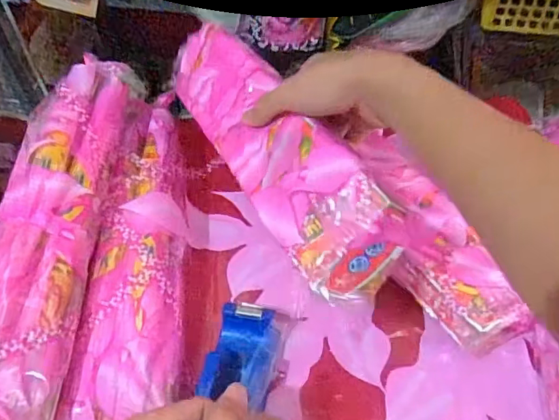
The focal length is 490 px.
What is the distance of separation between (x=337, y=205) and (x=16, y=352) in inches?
9.75

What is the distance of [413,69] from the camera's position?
0.314 metres

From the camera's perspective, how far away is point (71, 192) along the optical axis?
0.438 meters

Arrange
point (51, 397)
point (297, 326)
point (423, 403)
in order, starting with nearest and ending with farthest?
1. point (51, 397)
2. point (423, 403)
3. point (297, 326)

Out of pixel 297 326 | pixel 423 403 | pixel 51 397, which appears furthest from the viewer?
pixel 297 326

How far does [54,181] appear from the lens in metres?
0.430

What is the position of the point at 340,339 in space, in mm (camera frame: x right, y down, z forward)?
(56, 120, 459)

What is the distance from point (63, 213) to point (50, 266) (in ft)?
0.181

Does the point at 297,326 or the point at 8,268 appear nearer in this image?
the point at 8,268

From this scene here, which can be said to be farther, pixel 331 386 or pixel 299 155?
pixel 331 386

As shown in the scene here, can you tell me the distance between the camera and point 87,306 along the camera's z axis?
41.5cm

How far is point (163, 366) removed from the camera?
1.320 feet

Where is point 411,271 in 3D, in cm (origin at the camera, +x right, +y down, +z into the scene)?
(12.0, 5.5, 44.9)

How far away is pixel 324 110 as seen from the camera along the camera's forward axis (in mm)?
379

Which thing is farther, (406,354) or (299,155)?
(406,354)

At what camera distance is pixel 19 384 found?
339mm

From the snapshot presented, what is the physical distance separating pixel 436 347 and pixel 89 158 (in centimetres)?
36.9

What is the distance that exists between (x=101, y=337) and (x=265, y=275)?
0.178 meters

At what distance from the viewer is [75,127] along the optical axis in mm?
476

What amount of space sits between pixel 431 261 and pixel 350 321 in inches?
3.75

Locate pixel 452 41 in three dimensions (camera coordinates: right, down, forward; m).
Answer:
(0.247, -0.241, 0.708)

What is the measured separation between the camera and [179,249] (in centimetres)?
49.3

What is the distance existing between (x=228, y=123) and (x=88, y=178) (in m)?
0.140
